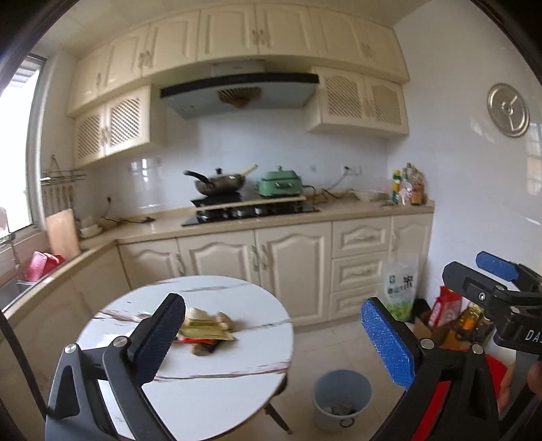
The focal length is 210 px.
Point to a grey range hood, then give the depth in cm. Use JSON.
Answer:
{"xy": [237, 91], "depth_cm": 110.1}

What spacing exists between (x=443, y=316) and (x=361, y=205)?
0.955 metres

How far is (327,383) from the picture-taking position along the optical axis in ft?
2.655

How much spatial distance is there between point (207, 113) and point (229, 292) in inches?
56.99

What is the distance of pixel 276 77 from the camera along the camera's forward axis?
0.996 m

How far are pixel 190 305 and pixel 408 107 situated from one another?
185.6 centimetres

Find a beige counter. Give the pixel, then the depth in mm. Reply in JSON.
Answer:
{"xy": [356, 208], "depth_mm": 1265}

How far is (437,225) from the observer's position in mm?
1179

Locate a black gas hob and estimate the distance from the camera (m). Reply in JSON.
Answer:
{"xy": [251, 211], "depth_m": 1.204}

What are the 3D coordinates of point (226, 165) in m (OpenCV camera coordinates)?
(-0.345, -0.555, 1.558)

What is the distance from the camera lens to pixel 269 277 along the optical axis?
1.241 meters

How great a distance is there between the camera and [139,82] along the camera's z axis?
38.52 inches

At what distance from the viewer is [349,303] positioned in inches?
53.76

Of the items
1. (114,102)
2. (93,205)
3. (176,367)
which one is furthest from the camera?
(93,205)

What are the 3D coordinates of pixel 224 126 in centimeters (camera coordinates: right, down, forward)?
(-35.9, -86.5, 147.8)

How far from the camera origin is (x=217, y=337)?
34.2 centimetres

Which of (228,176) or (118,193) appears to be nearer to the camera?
(228,176)

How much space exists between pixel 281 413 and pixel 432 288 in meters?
1.353

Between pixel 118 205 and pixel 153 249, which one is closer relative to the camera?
pixel 153 249

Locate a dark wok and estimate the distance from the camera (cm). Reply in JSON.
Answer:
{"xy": [220, 183], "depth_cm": 120.3}

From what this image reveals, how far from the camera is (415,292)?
50.09 inches
